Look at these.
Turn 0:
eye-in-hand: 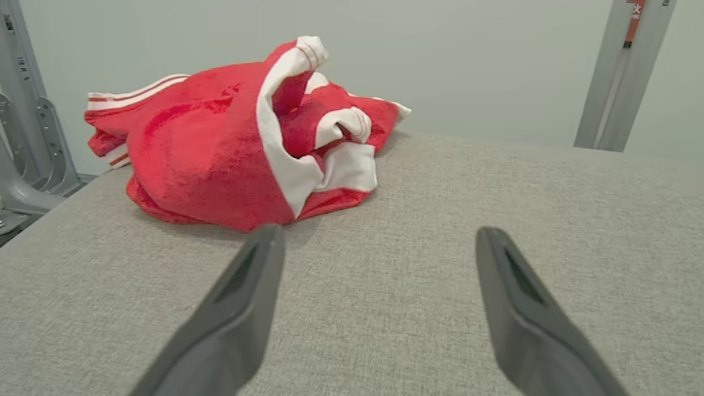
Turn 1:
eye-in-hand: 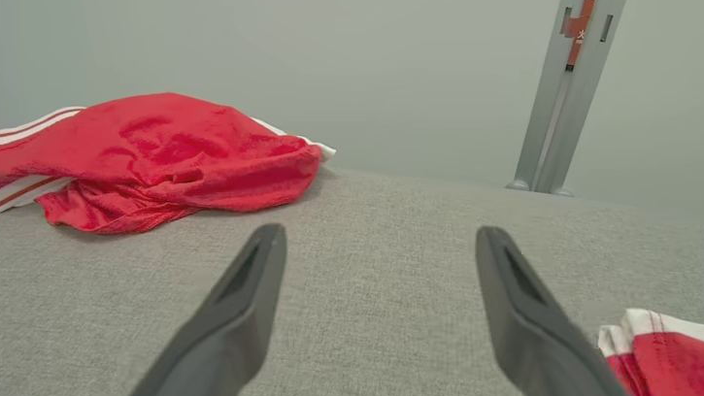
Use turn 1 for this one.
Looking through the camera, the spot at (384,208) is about 38.5 centimeters away.
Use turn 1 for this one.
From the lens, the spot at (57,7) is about 72.1 centimeters away.
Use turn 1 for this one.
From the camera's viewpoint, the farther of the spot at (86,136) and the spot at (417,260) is the spot at (86,136).
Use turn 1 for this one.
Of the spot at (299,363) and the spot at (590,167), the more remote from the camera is the spot at (590,167).
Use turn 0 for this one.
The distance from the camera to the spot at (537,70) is 71.8 centimeters.
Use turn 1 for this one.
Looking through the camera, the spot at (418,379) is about 23.4 centimeters away.
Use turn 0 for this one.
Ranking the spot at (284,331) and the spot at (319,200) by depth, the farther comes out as the spot at (319,200).
